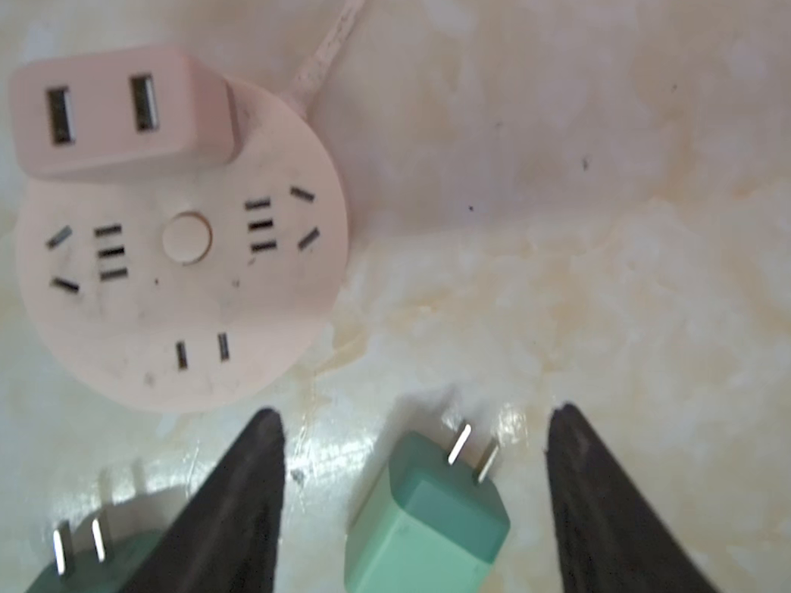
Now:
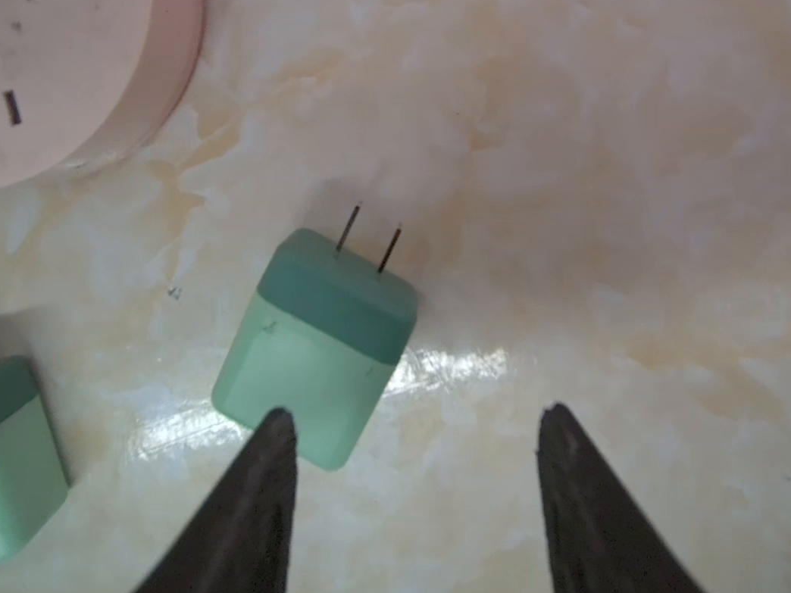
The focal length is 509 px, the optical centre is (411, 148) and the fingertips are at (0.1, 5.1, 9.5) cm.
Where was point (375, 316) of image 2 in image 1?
[481, 522]
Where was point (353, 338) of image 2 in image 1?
[464, 541]
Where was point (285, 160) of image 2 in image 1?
[399, 371]
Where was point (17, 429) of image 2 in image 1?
out of view
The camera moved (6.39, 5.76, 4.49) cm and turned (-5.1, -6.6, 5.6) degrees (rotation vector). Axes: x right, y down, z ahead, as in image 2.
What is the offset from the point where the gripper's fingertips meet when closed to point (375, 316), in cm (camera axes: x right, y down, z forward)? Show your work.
Same point in image 1: (481, 522)
Lens distortion: small
Without the rotation = (481, 522) rotated by (5.1, 6.6, -5.6) degrees = (569, 454)
Parallax in x = 569 − 375 = 194 px
Pixels from centre = 569 − 411 = 158 px
Depth = (focal length × move right − pixels from centre × move ahead) / parallax = (509 × 6.39 − 158 × 4.49) / 194 = (3252.51 − 709.42) / 194 = 2543.09 / 194 = 13.1 cm
Right of the camera ≈ -0.9 cm
Down from the camera ≈ 4.0 cm
Offset = (right, down, depth) − fingertips = (-0.9, 4.0, 13.1) − (0.1, 5.1, 9.5) = (-1.0, -1.1, 3.6) cm
Between the fingers? no
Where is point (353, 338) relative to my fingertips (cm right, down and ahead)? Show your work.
Same point in image 1: (464, 541)
Lens distortion: small
Without the rotation = (464, 541) rotated by (5.1, 6.6, -5.6) degrees = (554, 471)
Parallax in x = 554 − 353 = 201 px
Pixels from centre = 554 − 411 = 143 px
Depth = (focal length × move right − pixels from centre × move ahead) / parallax = (509 × 6.39 − 143 × 4.49) / 201 = (3252.51 − 642.07) / 201 = 2610.44 / 201 = 13.0 cm
Right of the camera ≈ -1.5 cm
Down from the camera ≈ 4.5 cm
Offset = (right, down, depth) − fingertips = (-1.5, 4.5, 13.0) − (0.1, 5.1, 9.5) = (-1.6, -0.6, 3.5) cm
Between the fingers? no
